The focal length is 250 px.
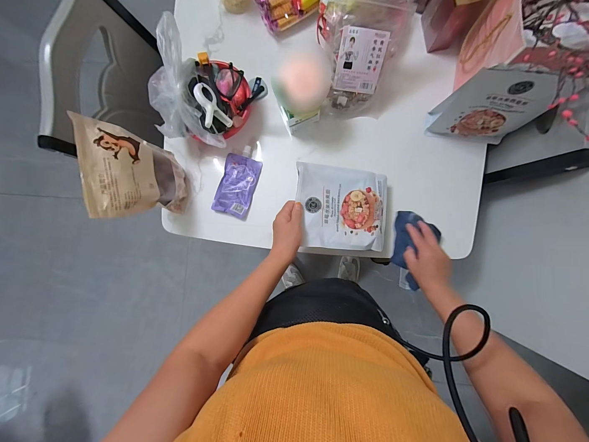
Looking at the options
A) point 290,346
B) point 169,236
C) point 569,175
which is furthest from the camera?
point 169,236

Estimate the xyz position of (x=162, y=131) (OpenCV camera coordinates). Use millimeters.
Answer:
(-289, -196, 549)

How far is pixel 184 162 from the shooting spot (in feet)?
2.097

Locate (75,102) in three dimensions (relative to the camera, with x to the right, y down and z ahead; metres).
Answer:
(-0.472, -0.255, 0.540)

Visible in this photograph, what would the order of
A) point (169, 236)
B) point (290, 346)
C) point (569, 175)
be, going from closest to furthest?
point (290, 346) → point (569, 175) → point (169, 236)

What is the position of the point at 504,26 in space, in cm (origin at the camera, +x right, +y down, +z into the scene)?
(34.6, -32.1, 41.5)

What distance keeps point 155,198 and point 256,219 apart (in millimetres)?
264

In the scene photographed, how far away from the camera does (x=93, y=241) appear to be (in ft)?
4.549

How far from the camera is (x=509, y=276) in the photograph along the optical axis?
1.991 ft

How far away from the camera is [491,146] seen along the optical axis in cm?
59.6

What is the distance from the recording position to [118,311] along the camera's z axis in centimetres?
139.2

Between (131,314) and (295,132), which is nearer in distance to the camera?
(295,132)

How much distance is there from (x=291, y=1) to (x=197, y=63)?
0.857ft

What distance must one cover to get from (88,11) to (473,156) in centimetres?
91.7

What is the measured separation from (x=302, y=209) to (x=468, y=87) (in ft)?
1.182

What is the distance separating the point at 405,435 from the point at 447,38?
0.732 m

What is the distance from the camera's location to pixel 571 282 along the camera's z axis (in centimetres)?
47.0

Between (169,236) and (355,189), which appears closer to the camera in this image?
(355,189)

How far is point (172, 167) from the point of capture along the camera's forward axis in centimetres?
56.9

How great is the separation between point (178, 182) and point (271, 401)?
50.0cm

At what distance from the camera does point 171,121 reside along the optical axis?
1.720 ft

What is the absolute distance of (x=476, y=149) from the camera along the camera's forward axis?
58.5cm
